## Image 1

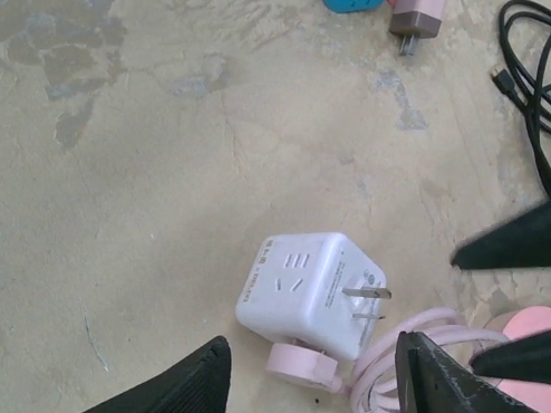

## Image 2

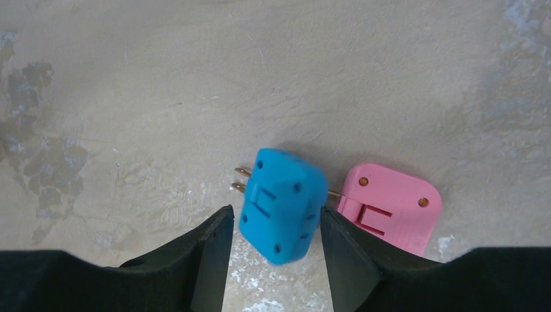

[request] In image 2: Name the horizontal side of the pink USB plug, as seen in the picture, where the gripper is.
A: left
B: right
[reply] A
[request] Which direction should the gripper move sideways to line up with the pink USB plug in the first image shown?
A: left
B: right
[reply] B
